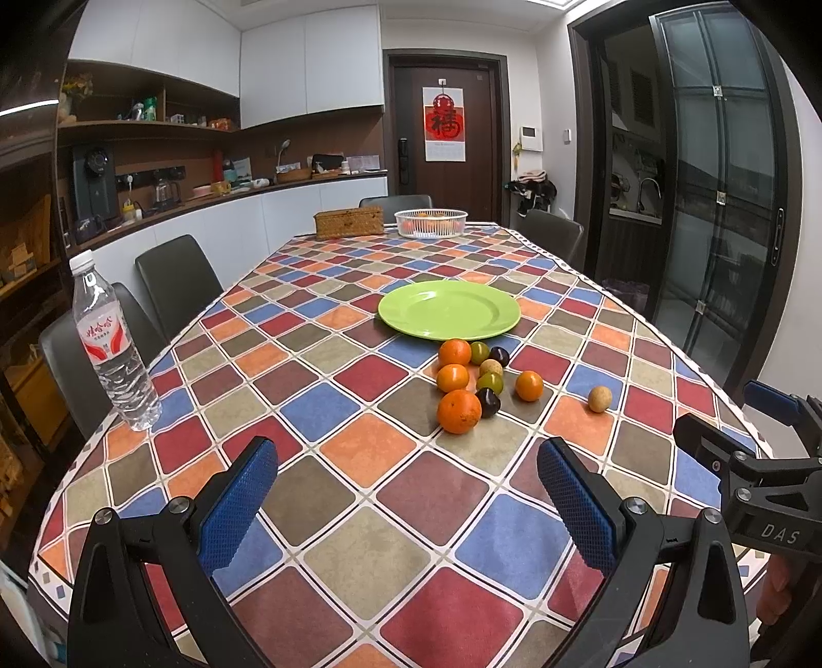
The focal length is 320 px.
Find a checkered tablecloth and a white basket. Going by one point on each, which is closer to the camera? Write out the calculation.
Checkered tablecloth: at (359, 447), depth ≈ 27.4 cm
White basket: at (430, 223), depth ≈ 98.8 cm
Comparison: 27.4 < 98.8
Closer: checkered tablecloth
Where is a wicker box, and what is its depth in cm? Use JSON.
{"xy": [349, 223], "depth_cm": 107.1}
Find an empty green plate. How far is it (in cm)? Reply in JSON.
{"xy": [448, 309], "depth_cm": 50.0}
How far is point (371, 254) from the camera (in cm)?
85.5
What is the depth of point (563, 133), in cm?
163.8
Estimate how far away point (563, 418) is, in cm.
28.9
